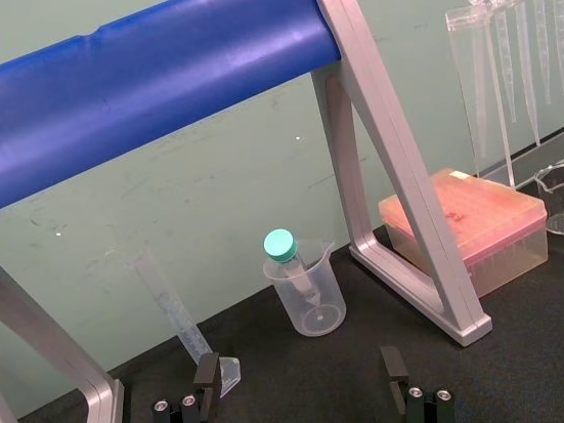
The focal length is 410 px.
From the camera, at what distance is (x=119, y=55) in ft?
0.76

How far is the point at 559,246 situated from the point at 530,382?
0.12 metres

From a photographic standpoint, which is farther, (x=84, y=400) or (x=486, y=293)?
(x=84, y=400)

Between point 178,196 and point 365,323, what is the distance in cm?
41.6

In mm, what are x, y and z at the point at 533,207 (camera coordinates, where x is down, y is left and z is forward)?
(-3, -171, 272)

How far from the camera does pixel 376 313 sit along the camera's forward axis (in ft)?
1.09

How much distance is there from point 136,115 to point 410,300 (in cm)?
23.9

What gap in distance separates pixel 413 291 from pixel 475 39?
18.7 cm

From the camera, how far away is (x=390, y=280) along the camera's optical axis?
0.34 meters

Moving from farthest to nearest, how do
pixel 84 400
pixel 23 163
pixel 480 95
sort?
1. pixel 84 400
2. pixel 480 95
3. pixel 23 163

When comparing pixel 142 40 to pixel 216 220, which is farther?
pixel 216 220

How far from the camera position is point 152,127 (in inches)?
9.38

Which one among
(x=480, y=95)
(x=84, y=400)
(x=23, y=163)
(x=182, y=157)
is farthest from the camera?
(x=182, y=157)

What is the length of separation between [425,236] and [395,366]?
0.11 meters

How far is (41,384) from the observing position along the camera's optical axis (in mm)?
712

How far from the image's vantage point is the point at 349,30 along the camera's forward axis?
23.8 cm

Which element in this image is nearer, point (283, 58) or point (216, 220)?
point (283, 58)

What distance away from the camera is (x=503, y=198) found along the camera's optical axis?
29.0 centimetres

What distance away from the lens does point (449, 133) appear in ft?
2.47

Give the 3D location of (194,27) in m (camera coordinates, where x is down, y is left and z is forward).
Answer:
(-0.107, 0.051, 0.236)

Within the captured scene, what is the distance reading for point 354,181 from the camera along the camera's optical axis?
345 millimetres

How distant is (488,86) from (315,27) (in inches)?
5.15

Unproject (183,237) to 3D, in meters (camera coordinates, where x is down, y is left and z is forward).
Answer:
(0.043, 0.163, 0.678)
